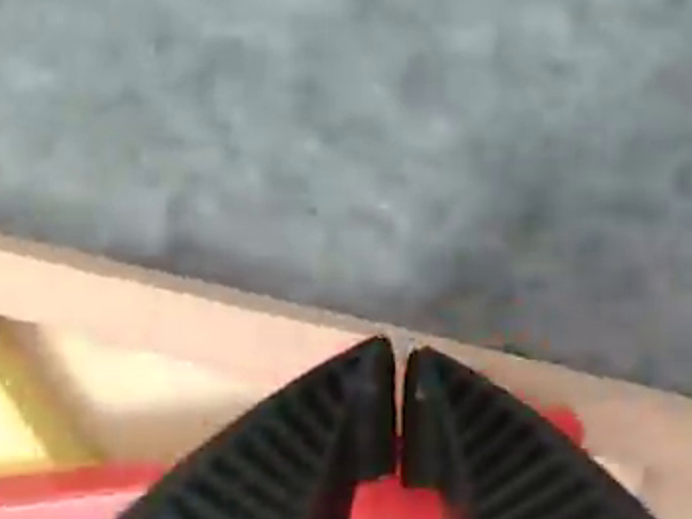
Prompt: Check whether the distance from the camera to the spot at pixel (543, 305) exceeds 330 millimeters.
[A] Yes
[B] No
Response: [B]

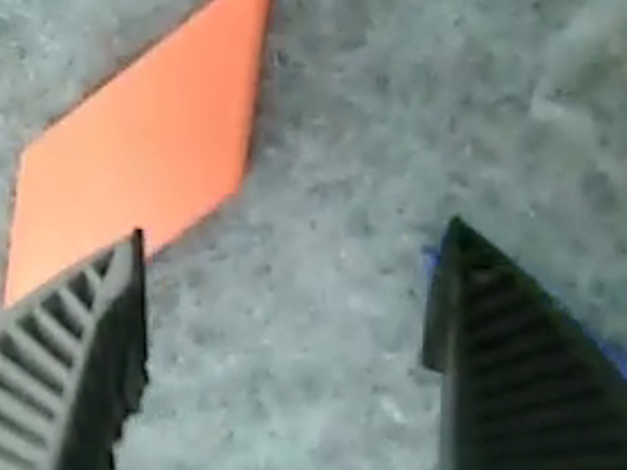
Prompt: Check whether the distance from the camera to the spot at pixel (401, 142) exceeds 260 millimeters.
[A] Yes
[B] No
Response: [B]

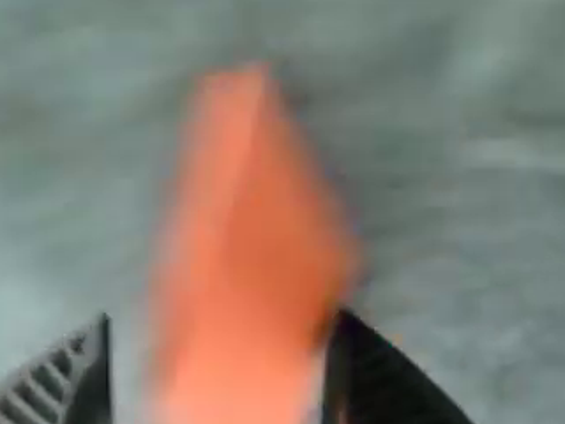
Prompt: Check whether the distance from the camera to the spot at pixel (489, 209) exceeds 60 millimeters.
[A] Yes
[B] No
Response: [A]

